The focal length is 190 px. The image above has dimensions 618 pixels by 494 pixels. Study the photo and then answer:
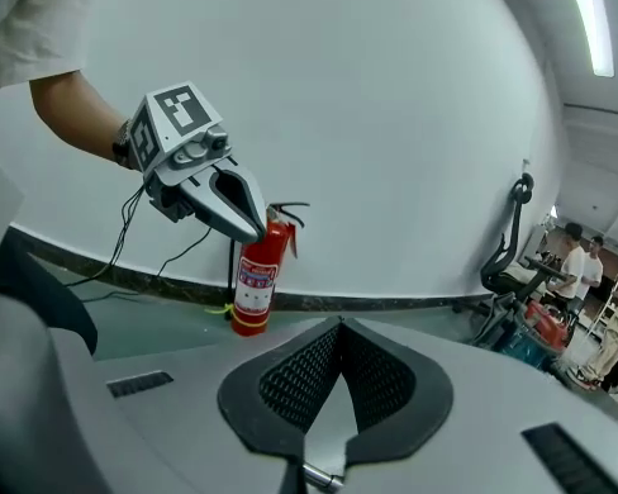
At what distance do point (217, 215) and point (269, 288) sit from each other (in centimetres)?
44.3

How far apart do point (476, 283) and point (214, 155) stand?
2.020 meters

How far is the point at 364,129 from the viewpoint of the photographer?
0.555 m

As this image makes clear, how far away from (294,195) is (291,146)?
16.0cm

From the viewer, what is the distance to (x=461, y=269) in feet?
3.705

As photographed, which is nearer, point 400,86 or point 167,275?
point 400,86

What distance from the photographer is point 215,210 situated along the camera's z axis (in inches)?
7.64

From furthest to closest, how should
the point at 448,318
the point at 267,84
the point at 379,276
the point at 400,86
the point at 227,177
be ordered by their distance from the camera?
the point at 448,318 > the point at 379,276 > the point at 400,86 > the point at 267,84 > the point at 227,177

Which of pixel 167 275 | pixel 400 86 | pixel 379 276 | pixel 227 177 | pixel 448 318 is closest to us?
pixel 227 177

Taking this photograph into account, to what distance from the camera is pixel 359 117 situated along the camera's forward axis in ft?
1.740

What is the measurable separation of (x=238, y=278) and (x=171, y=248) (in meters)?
0.271

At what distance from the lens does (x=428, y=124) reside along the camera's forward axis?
582mm

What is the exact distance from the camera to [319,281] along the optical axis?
82.4cm

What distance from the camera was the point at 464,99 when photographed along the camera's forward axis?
0.539 m

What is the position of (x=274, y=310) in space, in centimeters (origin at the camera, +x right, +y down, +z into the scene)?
(-15.3, 27.6, 82.6)

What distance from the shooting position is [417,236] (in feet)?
2.780

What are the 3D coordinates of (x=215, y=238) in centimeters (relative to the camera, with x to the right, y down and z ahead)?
(-31.6, -2.3, 63.4)

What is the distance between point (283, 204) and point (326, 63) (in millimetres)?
459

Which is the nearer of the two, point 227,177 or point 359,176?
point 227,177

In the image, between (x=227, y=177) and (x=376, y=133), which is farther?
(x=376, y=133)

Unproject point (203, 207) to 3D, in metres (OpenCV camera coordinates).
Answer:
(-0.111, -0.039, 0.189)

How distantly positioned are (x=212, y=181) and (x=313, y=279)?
654mm

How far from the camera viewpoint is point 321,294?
861 millimetres
